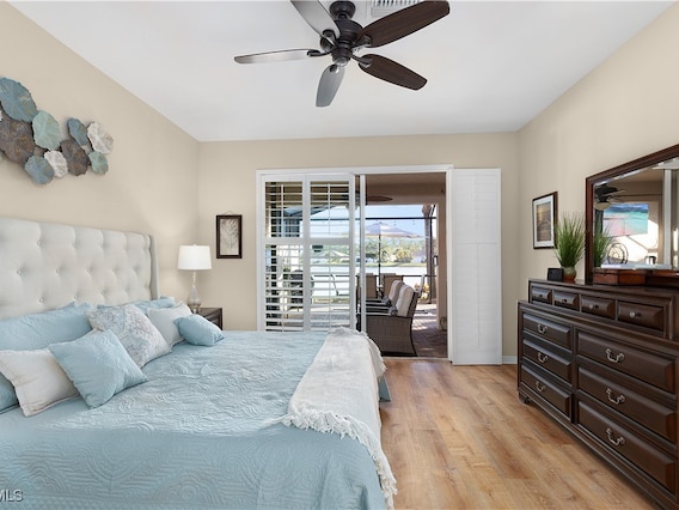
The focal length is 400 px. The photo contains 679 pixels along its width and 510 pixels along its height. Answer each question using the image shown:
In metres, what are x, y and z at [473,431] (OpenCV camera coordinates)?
(0.94, 1.24, 2.86)

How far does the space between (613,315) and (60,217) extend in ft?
11.2

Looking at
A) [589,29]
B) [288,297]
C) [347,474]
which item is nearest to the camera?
[347,474]

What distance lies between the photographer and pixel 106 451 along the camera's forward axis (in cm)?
134

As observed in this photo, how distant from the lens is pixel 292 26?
246 centimetres

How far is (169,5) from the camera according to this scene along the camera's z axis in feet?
7.25

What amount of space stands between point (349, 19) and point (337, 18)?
2.6 inches

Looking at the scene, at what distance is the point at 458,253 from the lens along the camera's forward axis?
15.4ft

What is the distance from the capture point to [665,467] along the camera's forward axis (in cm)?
190

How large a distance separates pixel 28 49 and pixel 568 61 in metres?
3.58

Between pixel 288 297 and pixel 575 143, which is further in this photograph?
pixel 288 297

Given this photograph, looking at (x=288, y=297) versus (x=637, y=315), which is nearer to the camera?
(x=637, y=315)

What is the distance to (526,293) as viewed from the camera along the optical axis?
4546 millimetres

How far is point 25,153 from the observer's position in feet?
7.26

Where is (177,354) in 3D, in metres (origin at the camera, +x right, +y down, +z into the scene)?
(-1.04, 0.64, 2.54)

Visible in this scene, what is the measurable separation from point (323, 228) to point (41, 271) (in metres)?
3.02

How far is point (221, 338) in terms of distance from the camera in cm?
303

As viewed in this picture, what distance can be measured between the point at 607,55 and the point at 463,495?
3.06 m

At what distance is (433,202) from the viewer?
7.74 meters

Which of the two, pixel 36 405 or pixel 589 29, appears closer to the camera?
pixel 36 405

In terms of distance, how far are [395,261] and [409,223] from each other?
3.26ft

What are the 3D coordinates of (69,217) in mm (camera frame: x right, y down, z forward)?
(-1801, -252, 2601)

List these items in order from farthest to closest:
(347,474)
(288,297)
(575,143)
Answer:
1. (288,297)
2. (575,143)
3. (347,474)
